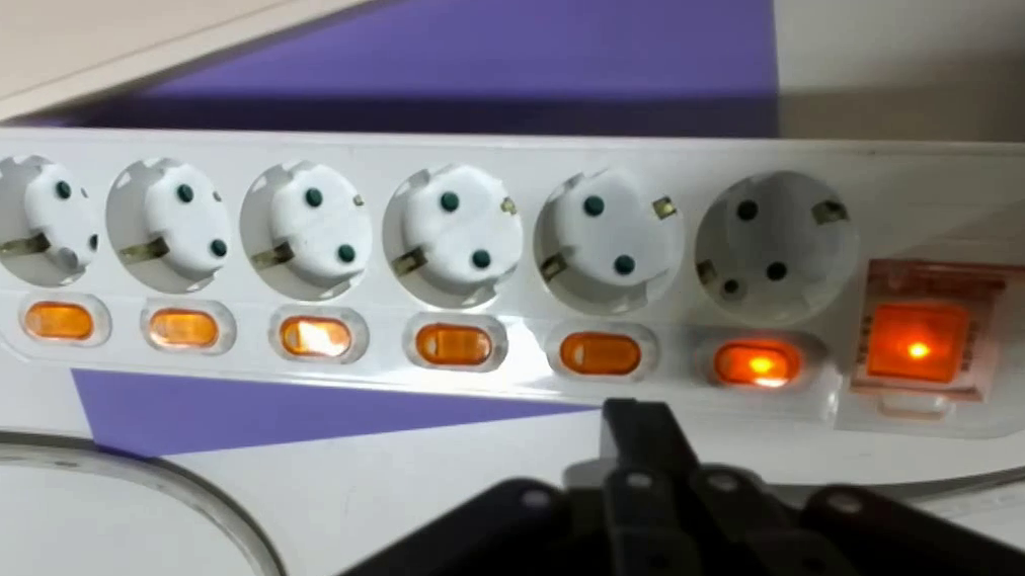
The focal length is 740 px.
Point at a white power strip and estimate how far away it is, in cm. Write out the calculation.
Pixel: (661, 264)
Edges: (522, 397), (526, 138)
Apparent size = sqrt((526 - 522)^2 + (397 - 138)^2) = 259 px
Physical size ≈ 6.9 cm
Distance from the camera = focal length * physical size / apparent size = 740 * 6.9 / 259 = 19.7 cm
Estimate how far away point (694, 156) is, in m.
0.183
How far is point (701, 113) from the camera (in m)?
0.218
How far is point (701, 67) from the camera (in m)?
0.214
